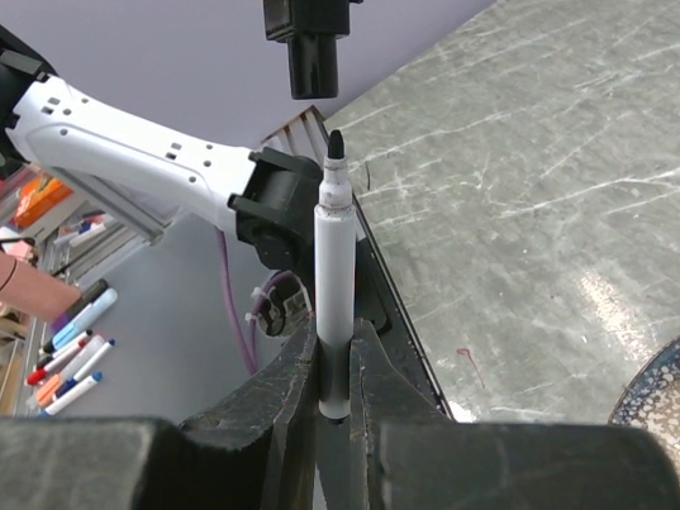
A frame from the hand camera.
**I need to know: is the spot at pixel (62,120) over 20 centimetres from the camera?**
yes

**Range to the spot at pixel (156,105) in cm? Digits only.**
66.3

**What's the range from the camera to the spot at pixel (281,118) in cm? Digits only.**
72.4

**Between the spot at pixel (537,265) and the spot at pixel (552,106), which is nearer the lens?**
spot at pixel (537,265)

